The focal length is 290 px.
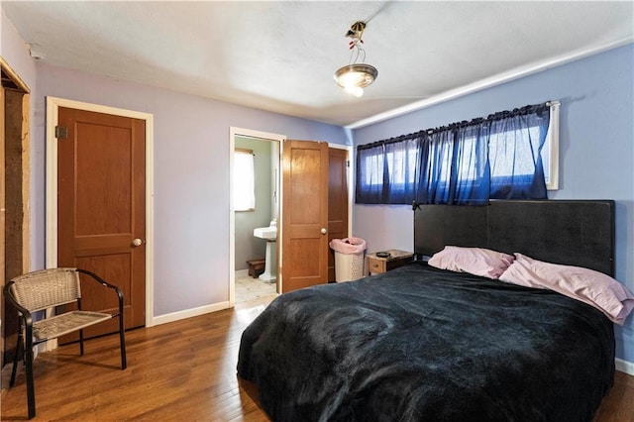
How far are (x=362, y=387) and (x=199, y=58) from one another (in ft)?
8.75

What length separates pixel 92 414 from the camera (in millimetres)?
1816

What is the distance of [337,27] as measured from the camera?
204 cm

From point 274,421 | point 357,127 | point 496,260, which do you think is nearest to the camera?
point 274,421

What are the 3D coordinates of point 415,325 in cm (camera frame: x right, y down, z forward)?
(55, 64, 165)

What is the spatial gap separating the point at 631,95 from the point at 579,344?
6.35 feet

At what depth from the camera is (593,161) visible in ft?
7.78

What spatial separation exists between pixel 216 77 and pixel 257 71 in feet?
1.44

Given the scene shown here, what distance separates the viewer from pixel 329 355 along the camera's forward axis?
59.6 inches

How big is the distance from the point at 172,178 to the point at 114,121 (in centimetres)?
74

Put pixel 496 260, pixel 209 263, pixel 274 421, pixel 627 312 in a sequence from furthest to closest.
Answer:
pixel 209 263 → pixel 496 260 → pixel 627 312 → pixel 274 421

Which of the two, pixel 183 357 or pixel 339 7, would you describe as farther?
pixel 183 357

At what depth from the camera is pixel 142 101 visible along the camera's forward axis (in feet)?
9.91

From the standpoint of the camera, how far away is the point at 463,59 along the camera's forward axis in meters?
2.51

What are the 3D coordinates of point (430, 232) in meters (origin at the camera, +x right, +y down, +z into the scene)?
(1.33, 0.25, 3.45)

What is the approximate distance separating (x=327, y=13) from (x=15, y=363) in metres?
3.27

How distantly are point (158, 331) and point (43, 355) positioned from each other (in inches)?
34.1

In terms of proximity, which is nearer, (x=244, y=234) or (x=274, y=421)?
(x=274, y=421)

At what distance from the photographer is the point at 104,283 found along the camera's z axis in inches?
93.0

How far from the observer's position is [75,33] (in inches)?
84.5

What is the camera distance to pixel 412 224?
12.3 ft

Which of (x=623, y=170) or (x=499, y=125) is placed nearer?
(x=623, y=170)

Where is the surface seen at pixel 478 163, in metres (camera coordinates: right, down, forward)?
(1.67, -0.48, 3.03)
